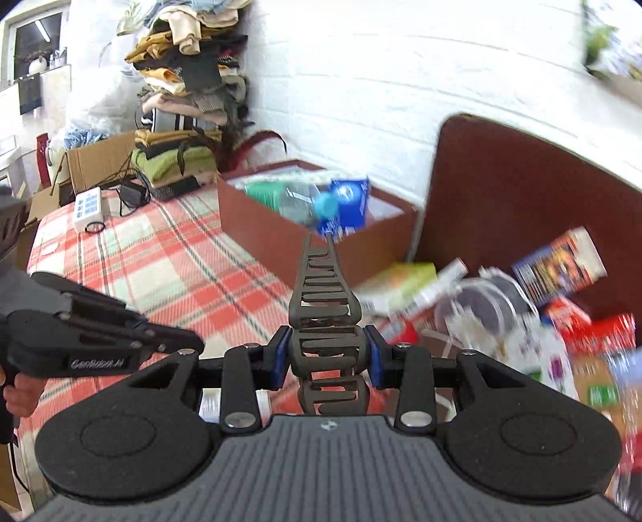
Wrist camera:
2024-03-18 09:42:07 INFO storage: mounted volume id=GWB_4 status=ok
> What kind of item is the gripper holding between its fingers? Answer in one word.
Clip
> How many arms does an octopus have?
An octopus has eight arms.
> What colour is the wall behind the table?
The wall behind the table is white.
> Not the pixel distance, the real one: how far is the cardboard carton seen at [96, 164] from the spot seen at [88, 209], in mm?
370
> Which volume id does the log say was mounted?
The log says the mounted volume id was GWB_4.
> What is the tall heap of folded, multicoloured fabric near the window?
A stack of clothes
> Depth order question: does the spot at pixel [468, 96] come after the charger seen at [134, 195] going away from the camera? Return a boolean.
false
